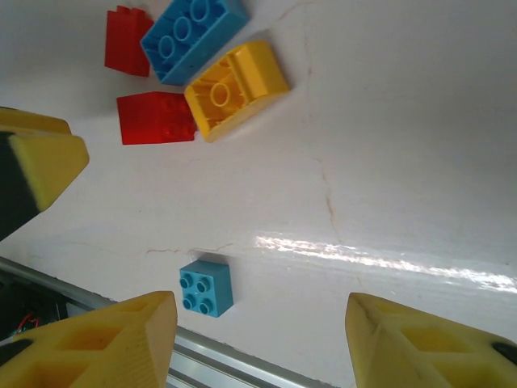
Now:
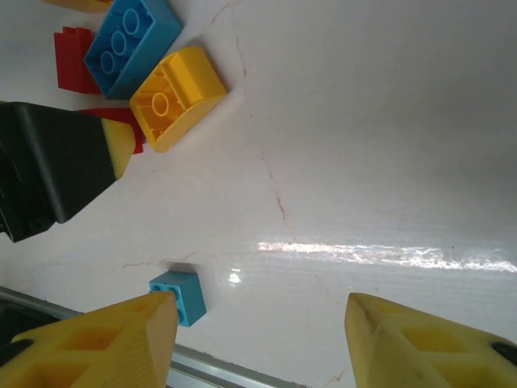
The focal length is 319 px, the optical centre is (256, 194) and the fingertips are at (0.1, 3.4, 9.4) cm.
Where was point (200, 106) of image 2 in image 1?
[262, 101]
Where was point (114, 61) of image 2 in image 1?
[174, 46]
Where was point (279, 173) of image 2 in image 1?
[333, 175]
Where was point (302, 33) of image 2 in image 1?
[376, 39]
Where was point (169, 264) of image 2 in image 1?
[198, 254]
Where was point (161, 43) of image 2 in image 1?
[226, 33]
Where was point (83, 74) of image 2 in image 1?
[135, 56]
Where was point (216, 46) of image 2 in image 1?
[283, 42]
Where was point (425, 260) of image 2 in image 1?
[475, 273]
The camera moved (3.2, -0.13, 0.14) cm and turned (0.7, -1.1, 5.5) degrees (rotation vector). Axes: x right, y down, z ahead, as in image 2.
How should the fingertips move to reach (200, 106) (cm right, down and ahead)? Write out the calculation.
Match in image 1: (262, 101)
Lens distortion: small
Without the rotation = (262, 101) rotated by (-0.7, 1.1, -5.5) degrees = (259, 105)
Shift in x = 259 - 200 = 59 px
Pixels from centre = 259 - 256 = 3 px
Depth = (focal length · move right - pixels from centre · move ahead) / shift = (319 · 3.2 - 3 · 0.14) / 59 = (1020.8 - 0.42) / 59 = 1020.38 / 59 = 17.3 cm
Right of the camera = (x - centre x) · depth / focal length = (200 - 256) · 17.3 / 319 = -3.0 cm
Down from the camera = (y - centre y) · depth / focal length = (106 - 194) · 17.3 / 319 = -4.8 cm
Offset = (right, down, depth) - fingertips = (-3.0, -4.8, 17.3) - (0.1, 3.4, 9.4) = (-3.1, -8.2, 7.9) cm
Would the fingertips close on that exact spot? no
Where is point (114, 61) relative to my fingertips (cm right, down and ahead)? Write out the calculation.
Match in image 1: (174, 46)
Lens distortion: small
Without the rotation = (174, 46) rotated by (-0.7, 1.1, -5.5) degrees = (167, 60)
Shift in x = 167 - 114 = 53 px
Pixels from centre = 167 - 256 = -89 px
Depth = (focal length · move right - pixels from centre · move ahead) / shift = (319 · 3.2 - (-89) · 0.14) / 53 = (1020.8 - (-12.46)) / 53 = 1033.26 / 53 = 19.5 cm
Right of the camera ≈ -8.8 cm
Down from the camera ≈ -8.2 cm
Offset = (right, down, depth) - fingertips = (-8.8, -8.2, 19.5) - (0.1, 3.4, 9.4) = (-8.9, -11.6, 10.1) cm
Would the fingertips close on that exact spot? no
